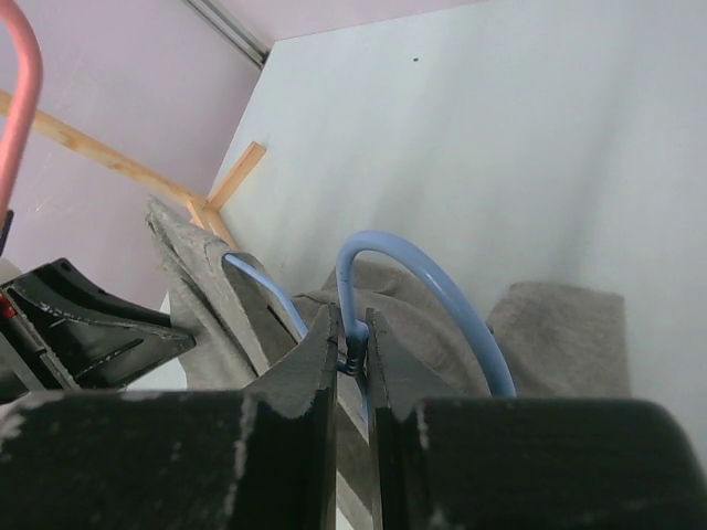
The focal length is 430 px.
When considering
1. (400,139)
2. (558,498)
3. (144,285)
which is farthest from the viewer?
(144,285)

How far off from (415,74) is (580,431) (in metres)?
0.603

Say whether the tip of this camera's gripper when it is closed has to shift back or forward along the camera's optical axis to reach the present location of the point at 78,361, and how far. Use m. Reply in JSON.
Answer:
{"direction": "forward", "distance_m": 0.157}

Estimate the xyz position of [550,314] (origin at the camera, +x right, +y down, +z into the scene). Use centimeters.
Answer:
(16.7, 4.0, 37.4)

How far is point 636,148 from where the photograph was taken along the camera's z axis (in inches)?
15.08

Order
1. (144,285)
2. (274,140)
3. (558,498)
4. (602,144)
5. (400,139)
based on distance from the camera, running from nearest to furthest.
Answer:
(558,498) < (602,144) < (400,139) < (274,140) < (144,285)

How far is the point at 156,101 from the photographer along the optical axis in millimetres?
712

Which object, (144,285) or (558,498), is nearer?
(558,498)

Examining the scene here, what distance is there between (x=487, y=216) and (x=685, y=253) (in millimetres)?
170

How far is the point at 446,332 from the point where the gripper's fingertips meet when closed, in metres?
0.290

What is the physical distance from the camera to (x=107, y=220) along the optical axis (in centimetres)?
69.1

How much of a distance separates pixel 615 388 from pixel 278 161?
536 millimetres

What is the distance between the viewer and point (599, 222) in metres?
0.380

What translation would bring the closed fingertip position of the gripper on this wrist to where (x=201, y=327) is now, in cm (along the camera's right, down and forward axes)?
(-11.6, 2.7, 17.1)

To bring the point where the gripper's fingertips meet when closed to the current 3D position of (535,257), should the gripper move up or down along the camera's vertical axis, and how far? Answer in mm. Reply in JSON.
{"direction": "up", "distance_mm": 27}

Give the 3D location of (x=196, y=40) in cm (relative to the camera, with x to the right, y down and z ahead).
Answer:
(-28.2, -39.6, 74.2)

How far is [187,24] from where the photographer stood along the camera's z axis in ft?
2.381

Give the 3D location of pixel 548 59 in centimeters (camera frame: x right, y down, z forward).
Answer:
(20.6, -22.7, 46.4)

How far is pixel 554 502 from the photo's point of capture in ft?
0.096

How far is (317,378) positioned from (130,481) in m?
0.059

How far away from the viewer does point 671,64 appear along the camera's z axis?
1.280 ft

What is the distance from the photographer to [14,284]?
284mm

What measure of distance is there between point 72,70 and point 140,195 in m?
0.201

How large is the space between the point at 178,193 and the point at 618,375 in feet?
2.003

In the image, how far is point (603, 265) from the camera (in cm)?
36.7

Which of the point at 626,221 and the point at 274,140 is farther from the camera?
the point at 274,140
